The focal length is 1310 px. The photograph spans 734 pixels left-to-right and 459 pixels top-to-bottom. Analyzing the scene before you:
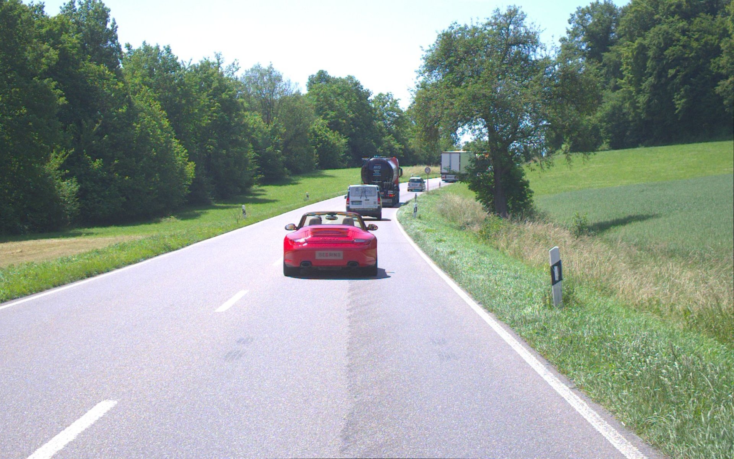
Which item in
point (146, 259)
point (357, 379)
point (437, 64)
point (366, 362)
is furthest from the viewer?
point (437, 64)

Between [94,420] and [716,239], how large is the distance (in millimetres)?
37566

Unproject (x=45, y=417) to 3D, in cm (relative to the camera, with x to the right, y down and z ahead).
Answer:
(-232, 139, 951)

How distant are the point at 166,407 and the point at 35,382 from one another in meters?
2.09

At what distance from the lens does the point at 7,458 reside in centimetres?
778

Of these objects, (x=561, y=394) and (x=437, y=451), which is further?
(x=561, y=394)

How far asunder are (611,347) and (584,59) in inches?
2161

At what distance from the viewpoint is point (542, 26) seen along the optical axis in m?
65.9

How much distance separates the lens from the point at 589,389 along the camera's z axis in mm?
10645

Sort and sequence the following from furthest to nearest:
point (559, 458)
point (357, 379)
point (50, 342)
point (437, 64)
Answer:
point (437, 64) > point (50, 342) > point (357, 379) > point (559, 458)

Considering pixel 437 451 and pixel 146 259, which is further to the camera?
pixel 146 259

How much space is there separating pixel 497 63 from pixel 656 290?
36.7 m

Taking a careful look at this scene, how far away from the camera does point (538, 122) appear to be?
62.7m

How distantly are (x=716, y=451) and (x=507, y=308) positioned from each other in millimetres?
10353

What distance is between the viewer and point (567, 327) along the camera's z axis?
14.5 metres

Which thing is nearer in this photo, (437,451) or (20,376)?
(437,451)

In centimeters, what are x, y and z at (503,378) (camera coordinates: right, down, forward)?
(122, 134, 1145)

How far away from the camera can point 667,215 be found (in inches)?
2492

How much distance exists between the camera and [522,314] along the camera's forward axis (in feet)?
54.7

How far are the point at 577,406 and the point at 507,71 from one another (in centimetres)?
5209

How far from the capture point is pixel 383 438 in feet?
28.4

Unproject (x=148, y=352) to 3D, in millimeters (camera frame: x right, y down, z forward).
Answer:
(-2178, 1284, 13231)

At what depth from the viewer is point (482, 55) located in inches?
2551
